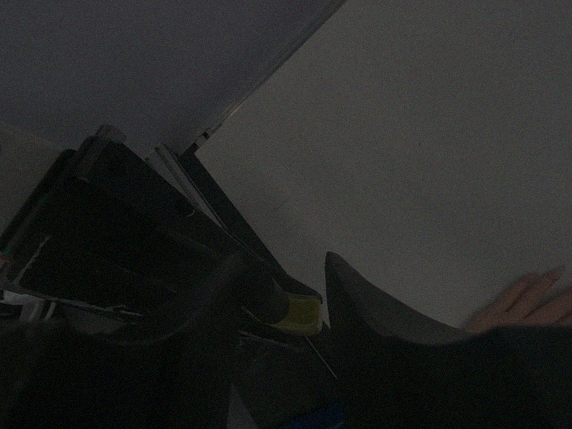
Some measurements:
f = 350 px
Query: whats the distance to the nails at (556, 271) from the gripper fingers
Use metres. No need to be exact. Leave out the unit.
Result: 0.40
